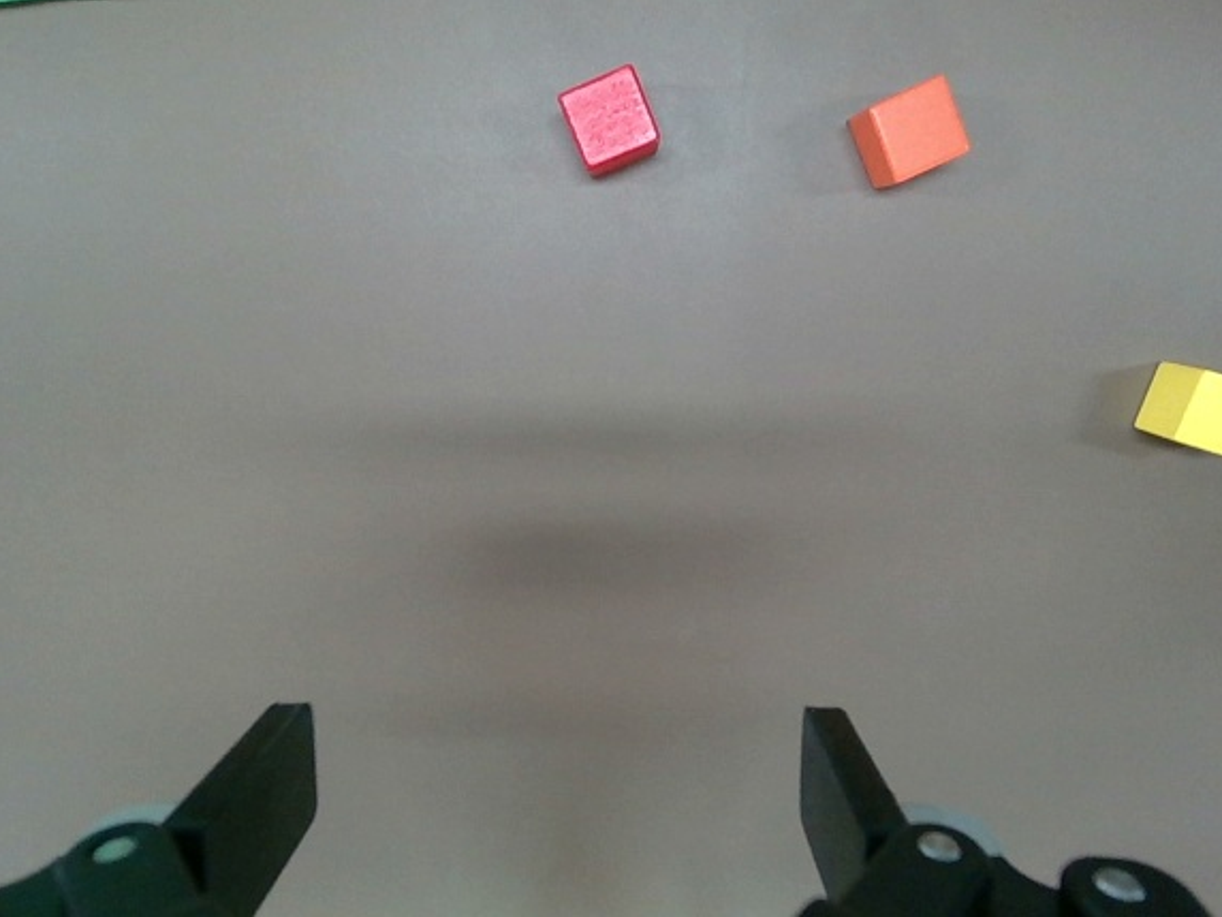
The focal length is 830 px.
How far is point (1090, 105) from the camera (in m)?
0.543
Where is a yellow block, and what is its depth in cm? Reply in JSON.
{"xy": [1201, 409], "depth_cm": 52.8}
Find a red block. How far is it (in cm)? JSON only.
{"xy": [609, 116], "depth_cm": 50.5}
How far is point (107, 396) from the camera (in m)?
0.584
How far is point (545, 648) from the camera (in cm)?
61.7
